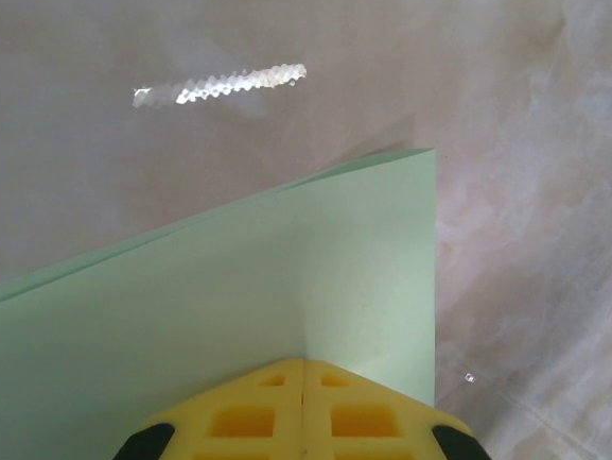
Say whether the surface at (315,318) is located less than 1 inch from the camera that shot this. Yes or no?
No.
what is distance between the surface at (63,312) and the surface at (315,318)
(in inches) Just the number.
1.9
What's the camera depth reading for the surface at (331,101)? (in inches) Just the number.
3.0
